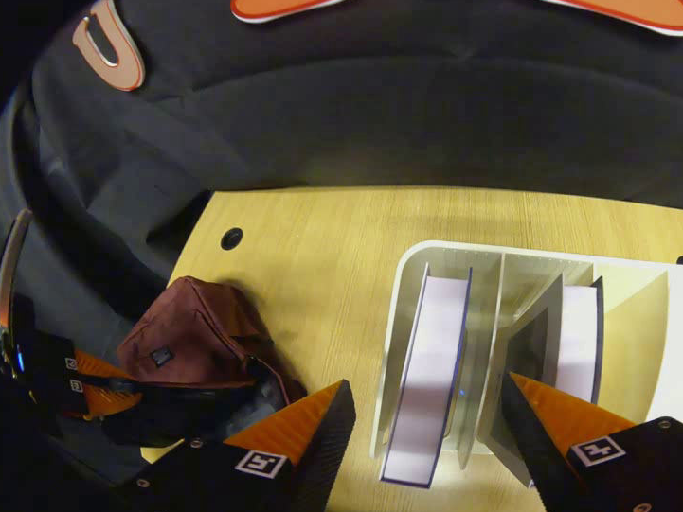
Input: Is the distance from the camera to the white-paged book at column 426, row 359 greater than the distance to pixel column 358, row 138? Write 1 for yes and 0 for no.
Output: 0
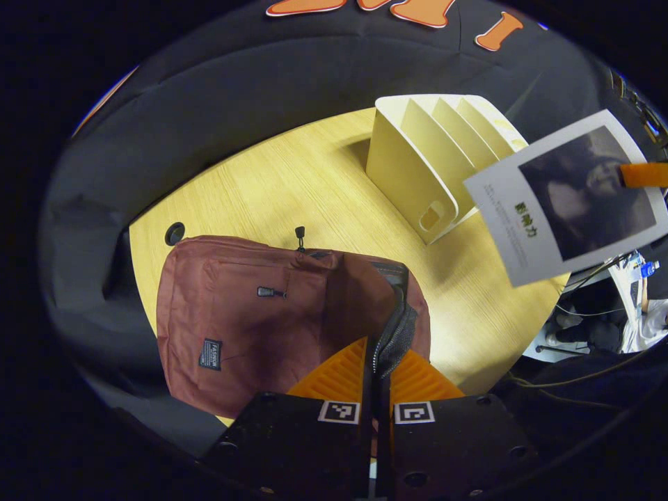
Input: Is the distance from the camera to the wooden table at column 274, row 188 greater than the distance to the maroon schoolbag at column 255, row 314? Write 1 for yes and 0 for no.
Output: 1
